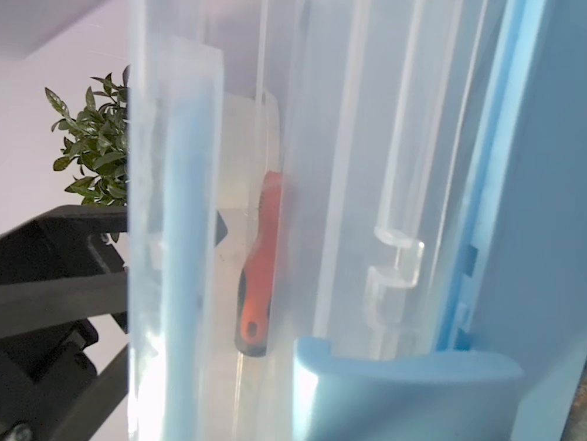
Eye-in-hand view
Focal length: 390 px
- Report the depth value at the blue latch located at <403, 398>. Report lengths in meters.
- 0.075 meters.
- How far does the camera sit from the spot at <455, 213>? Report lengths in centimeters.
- 8.8 centimeters.
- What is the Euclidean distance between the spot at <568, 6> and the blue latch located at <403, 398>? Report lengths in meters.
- 0.086 meters.
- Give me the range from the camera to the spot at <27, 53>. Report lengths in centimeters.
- 59.7 centimeters.
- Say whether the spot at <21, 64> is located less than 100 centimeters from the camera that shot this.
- Yes.
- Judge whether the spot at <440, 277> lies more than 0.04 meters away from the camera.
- Yes.
